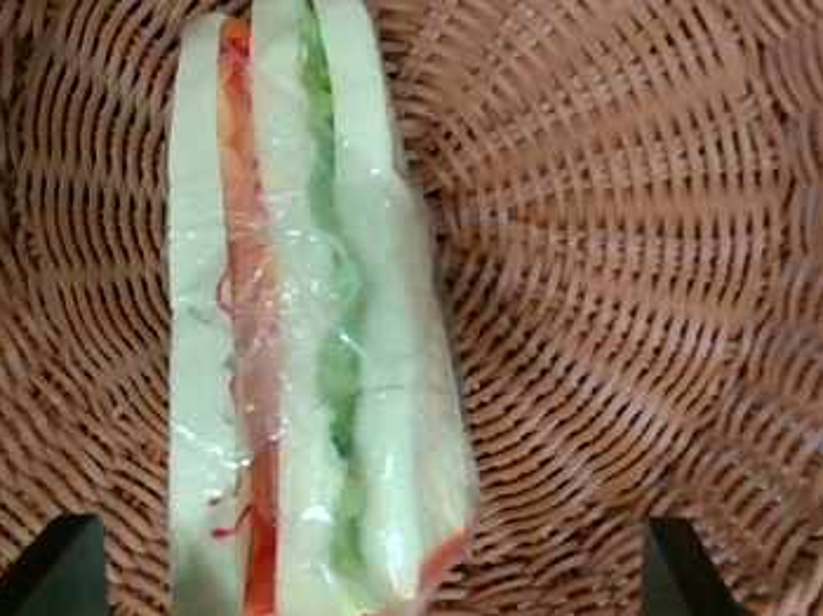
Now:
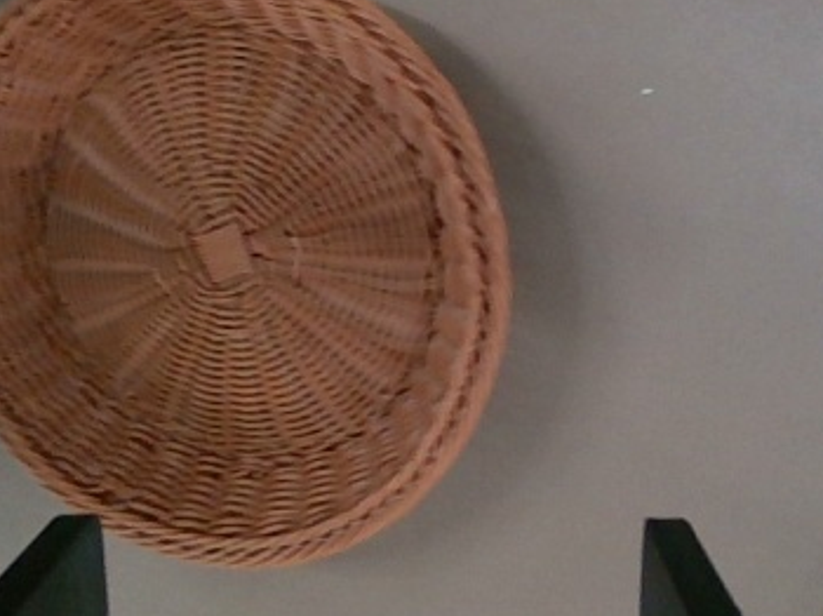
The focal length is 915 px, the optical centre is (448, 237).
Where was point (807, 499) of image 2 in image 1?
out of view
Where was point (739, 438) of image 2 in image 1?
out of view
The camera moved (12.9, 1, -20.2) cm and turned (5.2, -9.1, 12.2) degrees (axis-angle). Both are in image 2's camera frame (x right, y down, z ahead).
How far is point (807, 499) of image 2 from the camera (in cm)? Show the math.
Same point in image 1: out of view, so can't triangulate
Estimated depth ≈ 42.1 cm
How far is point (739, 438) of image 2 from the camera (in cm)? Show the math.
Same point in image 1: out of view, so can't triangulate
Estimated depth ≈ 42.3 cm
